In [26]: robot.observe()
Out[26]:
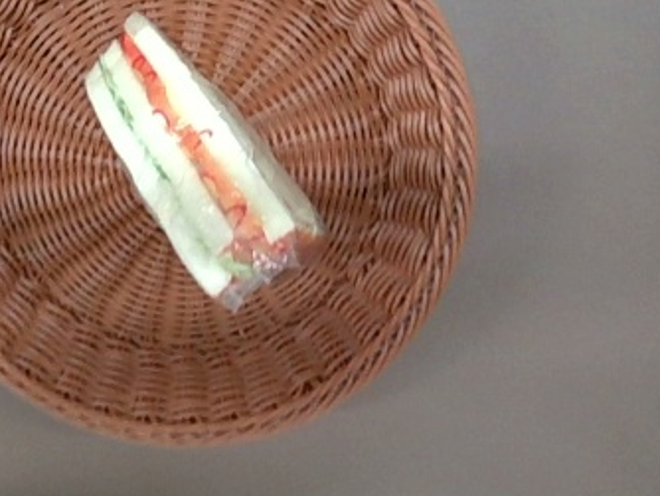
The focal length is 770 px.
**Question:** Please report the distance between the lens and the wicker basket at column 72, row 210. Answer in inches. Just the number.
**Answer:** 16.2

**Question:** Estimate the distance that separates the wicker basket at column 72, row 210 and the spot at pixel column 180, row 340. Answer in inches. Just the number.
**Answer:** 3.8

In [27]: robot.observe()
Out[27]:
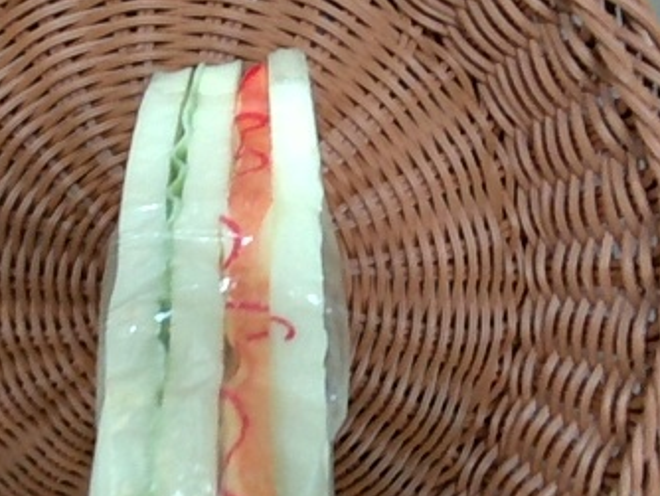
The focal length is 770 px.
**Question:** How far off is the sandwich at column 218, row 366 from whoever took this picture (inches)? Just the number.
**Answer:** 6.3

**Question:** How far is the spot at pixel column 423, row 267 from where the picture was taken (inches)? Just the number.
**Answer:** 9.6

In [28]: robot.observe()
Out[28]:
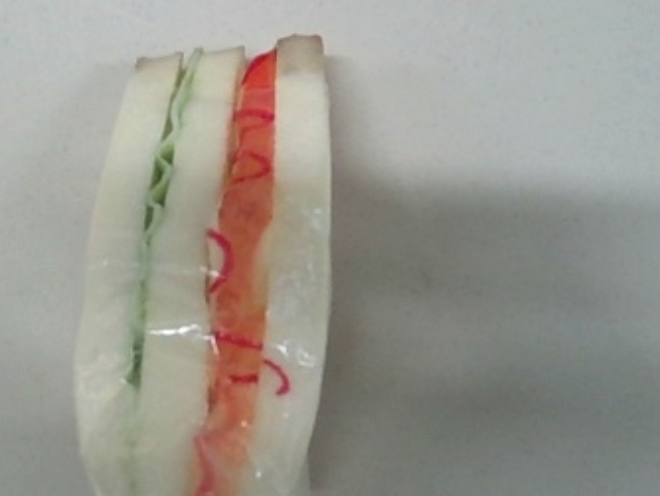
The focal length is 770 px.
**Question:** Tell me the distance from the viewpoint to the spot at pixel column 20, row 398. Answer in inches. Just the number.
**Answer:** 8.9

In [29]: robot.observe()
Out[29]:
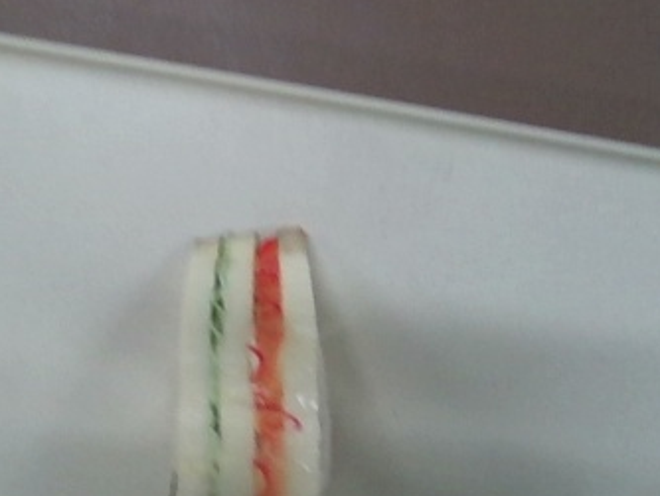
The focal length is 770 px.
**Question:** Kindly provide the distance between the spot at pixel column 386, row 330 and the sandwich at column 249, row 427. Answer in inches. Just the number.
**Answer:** 3.4

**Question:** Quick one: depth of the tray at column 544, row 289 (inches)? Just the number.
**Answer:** 12.8

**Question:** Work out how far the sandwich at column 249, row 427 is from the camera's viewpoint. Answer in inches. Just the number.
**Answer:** 10.3

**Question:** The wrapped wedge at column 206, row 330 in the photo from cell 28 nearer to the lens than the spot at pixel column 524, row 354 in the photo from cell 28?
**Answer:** yep

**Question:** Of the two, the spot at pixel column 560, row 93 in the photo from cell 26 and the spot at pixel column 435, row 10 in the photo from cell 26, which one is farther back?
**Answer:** spot at pixel column 560, row 93 in the photo from cell 26

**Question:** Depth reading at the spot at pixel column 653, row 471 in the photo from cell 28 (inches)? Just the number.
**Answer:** 9.4

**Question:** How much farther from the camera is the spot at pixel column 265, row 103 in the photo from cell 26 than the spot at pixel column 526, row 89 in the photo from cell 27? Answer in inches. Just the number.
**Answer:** 6.8

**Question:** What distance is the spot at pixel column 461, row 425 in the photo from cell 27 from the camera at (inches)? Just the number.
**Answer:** 10.3

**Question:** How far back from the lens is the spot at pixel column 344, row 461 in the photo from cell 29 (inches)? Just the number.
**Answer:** 13.0

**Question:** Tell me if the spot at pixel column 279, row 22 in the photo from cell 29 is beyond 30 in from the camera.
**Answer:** nope

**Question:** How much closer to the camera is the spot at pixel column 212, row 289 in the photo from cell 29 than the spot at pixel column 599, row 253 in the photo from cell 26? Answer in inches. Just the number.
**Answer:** 6.4

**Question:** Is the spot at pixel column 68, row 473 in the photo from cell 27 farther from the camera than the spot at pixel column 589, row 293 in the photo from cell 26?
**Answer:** nope

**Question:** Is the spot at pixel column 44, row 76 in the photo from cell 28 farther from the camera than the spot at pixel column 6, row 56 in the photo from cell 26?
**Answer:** nope

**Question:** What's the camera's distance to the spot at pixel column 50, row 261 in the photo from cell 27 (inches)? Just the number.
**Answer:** 9.5

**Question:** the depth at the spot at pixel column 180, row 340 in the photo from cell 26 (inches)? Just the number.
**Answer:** 17.3

